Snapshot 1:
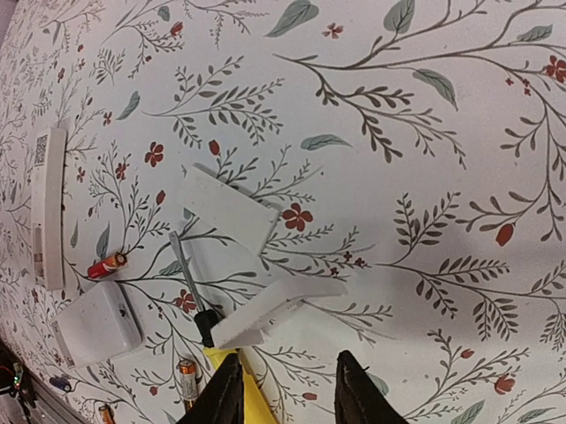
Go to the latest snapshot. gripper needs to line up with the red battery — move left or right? left
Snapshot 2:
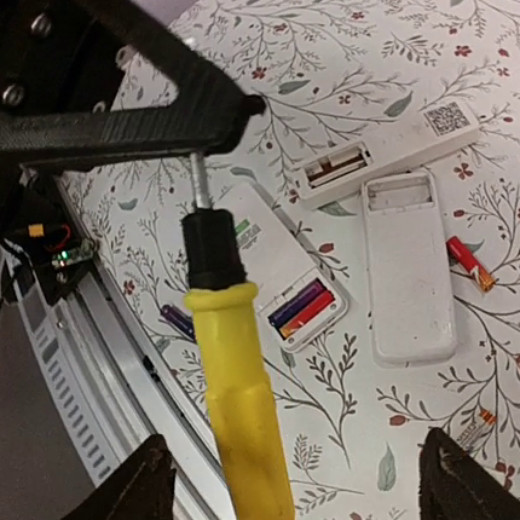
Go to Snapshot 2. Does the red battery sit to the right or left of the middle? right
